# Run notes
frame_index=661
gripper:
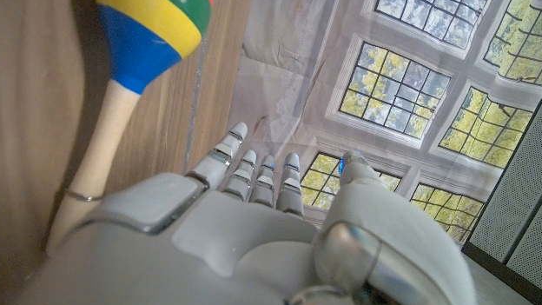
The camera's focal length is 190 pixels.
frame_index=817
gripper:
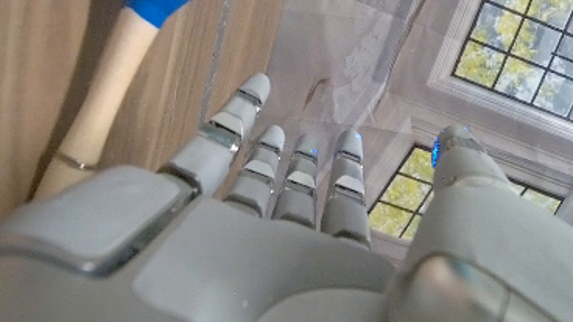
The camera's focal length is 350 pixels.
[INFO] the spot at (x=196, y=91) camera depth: 0.306 meters.
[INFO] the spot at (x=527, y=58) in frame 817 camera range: 0.502 meters.
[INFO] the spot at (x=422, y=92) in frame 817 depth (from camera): 0.538 meters.
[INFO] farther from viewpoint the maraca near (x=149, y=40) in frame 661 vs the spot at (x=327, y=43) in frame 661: The spot at (x=327, y=43) in frame 661.
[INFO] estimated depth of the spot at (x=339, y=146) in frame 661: 0.555 meters.
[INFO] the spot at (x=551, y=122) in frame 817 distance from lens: 0.524 meters.
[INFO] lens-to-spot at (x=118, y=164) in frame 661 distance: 0.157 meters.
